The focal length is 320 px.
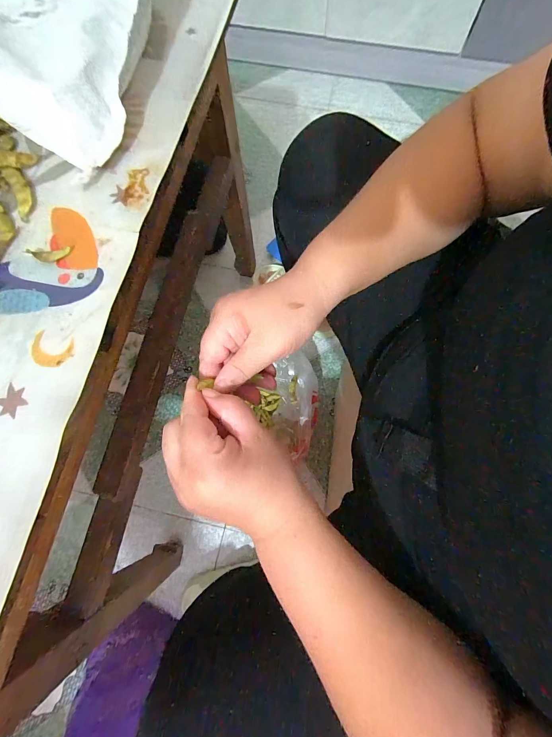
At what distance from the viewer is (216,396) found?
223 mm

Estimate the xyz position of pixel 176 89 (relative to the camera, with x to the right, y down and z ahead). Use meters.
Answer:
(-0.093, -0.260, 0.303)

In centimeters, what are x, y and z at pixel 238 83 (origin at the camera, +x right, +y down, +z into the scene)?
(-12.4, -93.6, 106.9)

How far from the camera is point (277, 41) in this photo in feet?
3.22

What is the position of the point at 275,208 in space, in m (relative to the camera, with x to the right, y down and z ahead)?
(0.000, -0.200, 0.404)

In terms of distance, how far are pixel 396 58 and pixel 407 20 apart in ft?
0.27

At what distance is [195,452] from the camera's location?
190 mm

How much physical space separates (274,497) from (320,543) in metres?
0.04

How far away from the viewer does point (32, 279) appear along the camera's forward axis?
245 mm

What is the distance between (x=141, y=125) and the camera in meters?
0.29

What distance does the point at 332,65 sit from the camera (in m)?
1.00

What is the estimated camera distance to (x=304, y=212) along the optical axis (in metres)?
0.41

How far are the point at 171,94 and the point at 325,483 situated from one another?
2.157 feet

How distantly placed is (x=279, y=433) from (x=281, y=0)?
3.802 feet

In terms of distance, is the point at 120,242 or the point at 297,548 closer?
the point at 297,548

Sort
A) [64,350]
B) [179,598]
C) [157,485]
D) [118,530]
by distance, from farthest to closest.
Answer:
[157,485]
[179,598]
[118,530]
[64,350]

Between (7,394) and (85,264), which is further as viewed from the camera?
(85,264)

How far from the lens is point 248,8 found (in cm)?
90.7

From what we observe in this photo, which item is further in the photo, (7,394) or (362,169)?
(362,169)

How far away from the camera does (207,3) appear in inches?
13.11

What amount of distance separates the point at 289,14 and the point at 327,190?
94.8 cm

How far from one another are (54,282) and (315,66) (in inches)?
47.68

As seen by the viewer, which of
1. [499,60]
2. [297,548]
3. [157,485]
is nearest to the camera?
[297,548]
